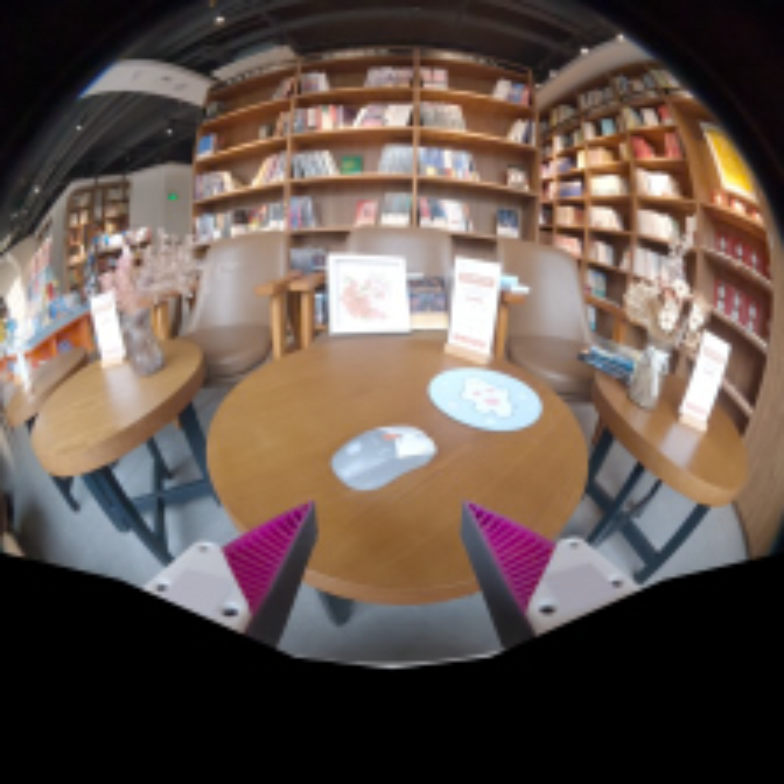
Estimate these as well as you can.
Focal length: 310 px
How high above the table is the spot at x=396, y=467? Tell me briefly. Its height is 1.5 cm.
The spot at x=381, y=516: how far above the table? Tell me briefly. Its height is 0.0 cm.
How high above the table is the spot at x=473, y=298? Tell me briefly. It's 13.3 cm up.
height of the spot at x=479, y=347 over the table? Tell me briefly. It's 3.1 cm up.
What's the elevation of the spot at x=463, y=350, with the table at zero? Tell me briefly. Its height is 1.6 cm.
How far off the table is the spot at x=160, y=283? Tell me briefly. Its height is 20.3 cm.
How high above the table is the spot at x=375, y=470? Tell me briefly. Its height is 2.0 cm.
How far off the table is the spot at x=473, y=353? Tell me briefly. It's 1.5 cm up.
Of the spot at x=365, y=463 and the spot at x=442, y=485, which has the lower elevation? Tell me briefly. It's the spot at x=442, y=485.
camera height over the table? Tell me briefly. It's 25.8 cm up.
